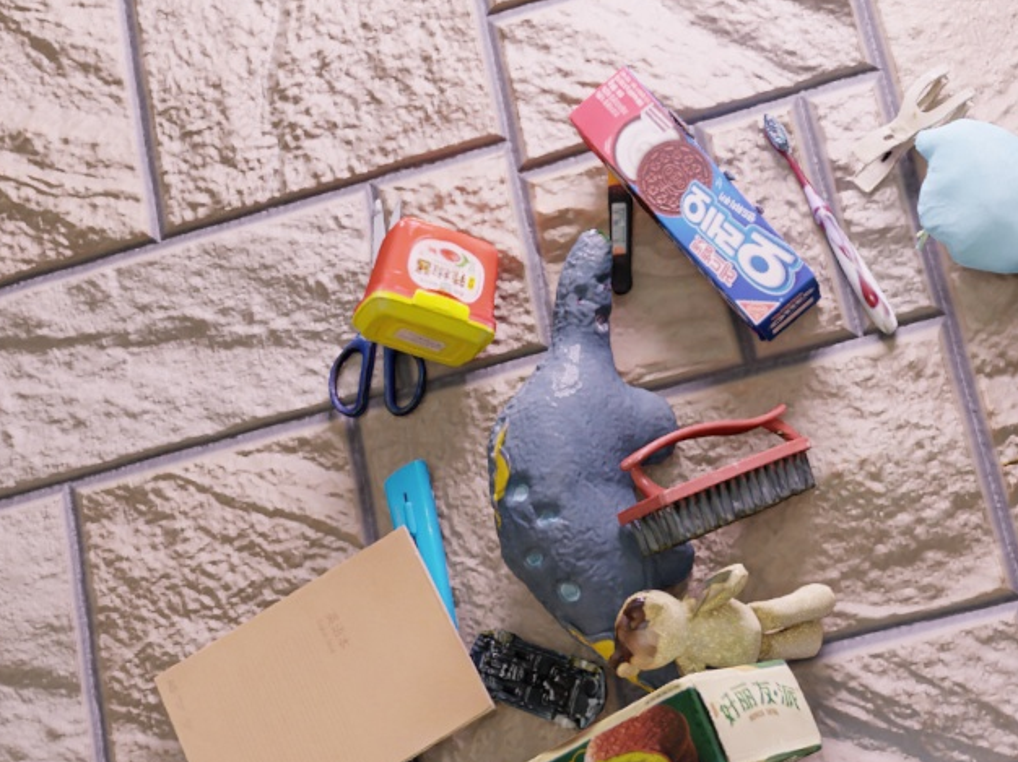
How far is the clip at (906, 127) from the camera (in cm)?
104.0
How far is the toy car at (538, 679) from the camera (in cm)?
101.5
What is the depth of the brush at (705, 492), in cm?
97.9
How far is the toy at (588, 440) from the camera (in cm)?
100.4
